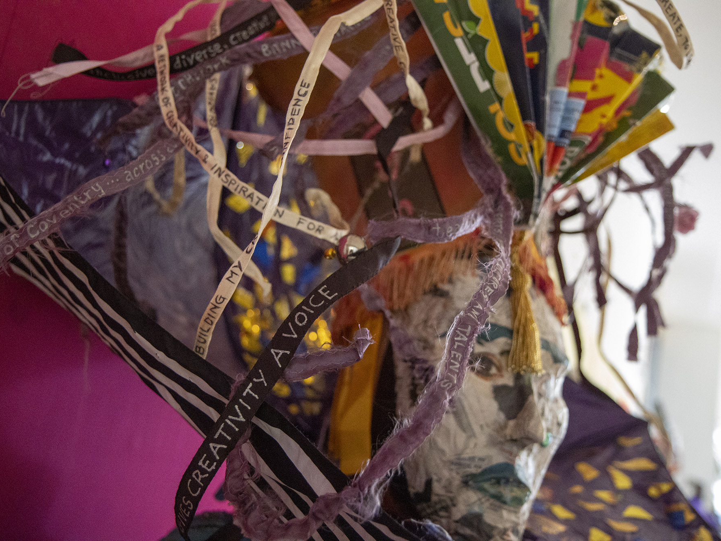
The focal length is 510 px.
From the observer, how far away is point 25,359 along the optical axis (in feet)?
1.58

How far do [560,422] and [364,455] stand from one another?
20 cm

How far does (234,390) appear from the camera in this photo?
1.08 feet

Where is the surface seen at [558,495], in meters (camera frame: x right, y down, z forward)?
(0.26, 0.30, 0.69)

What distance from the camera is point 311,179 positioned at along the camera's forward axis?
51 cm

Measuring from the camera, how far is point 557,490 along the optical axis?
698mm

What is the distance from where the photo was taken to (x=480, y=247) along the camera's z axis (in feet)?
1.60

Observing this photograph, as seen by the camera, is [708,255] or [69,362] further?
[708,255]

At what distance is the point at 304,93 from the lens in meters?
0.37

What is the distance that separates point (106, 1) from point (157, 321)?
349mm

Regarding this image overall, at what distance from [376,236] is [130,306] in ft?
0.62

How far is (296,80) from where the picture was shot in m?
0.51

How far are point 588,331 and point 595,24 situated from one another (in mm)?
1077

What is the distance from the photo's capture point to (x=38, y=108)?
0.45 metres

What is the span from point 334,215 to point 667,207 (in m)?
0.41

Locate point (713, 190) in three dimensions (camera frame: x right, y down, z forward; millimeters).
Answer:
(1091, -247, 1616)

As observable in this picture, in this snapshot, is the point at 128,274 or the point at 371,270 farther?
the point at 128,274

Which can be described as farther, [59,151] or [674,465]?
[674,465]

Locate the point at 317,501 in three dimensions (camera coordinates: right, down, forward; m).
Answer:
(-0.03, 0.15, 0.33)

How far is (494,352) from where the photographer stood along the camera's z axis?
18.5 inches

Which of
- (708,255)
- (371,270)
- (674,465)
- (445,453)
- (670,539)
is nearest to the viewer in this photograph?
(371,270)

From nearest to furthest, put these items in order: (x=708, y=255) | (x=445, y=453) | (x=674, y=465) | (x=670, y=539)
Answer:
(x=445, y=453)
(x=670, y=539)
(x=674, y=465)
(x=708, y=255)

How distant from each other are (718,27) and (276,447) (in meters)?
1.45
